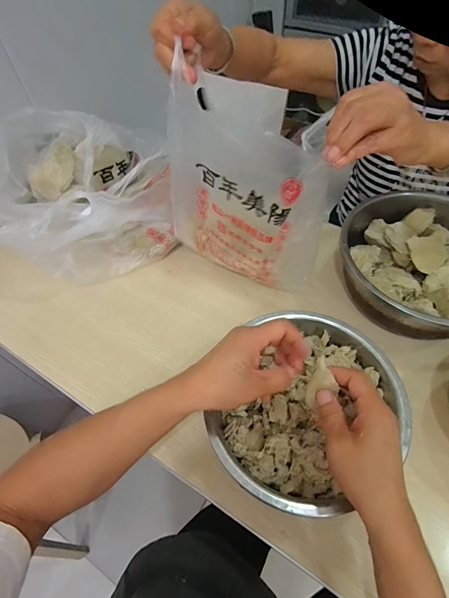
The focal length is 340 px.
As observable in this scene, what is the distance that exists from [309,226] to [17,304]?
0.521 meters

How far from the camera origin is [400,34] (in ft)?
2.062

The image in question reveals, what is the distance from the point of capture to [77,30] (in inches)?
30.00

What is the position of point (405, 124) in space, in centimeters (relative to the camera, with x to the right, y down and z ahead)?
(18.1, -17.5, 33.5)

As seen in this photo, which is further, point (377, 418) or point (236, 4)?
point (236, 4)

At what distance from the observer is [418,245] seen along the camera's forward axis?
0.521m

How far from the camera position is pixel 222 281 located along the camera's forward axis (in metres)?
0.623

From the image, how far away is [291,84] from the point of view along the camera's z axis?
65.7 cm

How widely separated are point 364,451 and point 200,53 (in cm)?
47.6

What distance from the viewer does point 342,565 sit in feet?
1.217

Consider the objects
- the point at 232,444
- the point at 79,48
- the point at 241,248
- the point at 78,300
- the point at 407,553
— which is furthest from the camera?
the point at 79,48

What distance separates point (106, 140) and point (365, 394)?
585 millimetres

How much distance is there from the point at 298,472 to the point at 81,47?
0.987m

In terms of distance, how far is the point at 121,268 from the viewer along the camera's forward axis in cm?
62.5

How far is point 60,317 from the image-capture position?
0.583 m

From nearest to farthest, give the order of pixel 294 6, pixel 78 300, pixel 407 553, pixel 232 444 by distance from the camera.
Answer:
pixel 407 553 → pixel 232 444 → pixel 78 300 → pixel 294 6

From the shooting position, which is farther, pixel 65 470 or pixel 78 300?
pixel 78 300

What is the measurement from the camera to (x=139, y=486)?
1.143 m

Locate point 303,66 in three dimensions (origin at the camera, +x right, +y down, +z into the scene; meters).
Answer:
(0.151, -0.441, 0.636)

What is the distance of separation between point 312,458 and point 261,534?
12.7cm

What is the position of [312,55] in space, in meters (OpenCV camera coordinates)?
(0.165, -0.459, 0.632)

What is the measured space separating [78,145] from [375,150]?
1.745 ft

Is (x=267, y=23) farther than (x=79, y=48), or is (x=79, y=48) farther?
(x=267, y=23)
